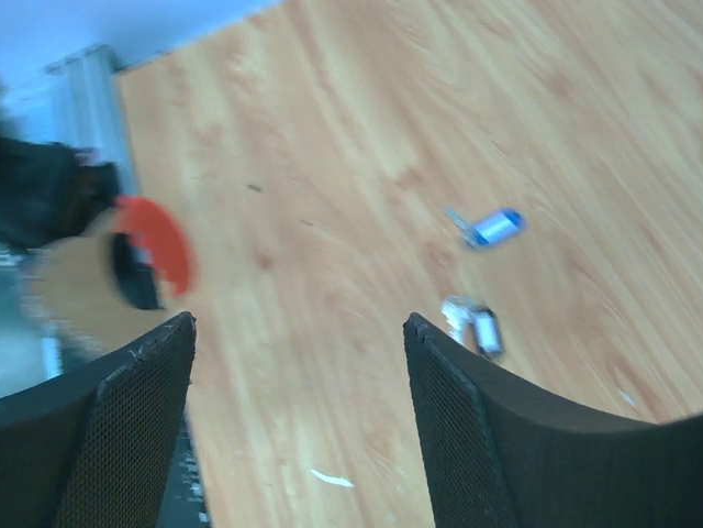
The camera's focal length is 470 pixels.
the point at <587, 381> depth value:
39 cm
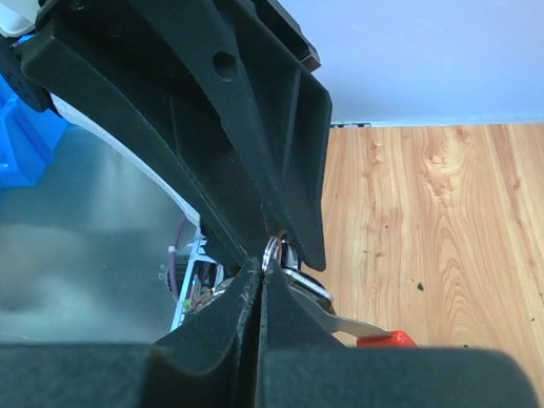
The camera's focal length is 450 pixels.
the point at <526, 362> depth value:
41 cm
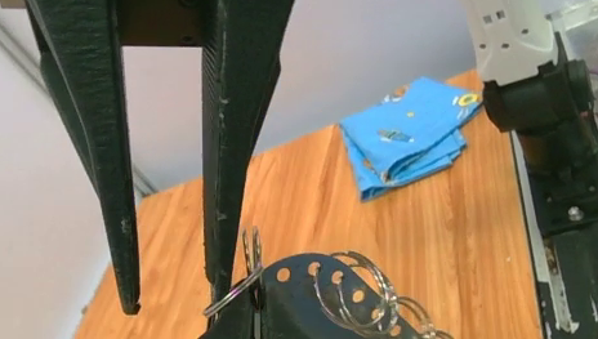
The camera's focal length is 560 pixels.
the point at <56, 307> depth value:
90 cm
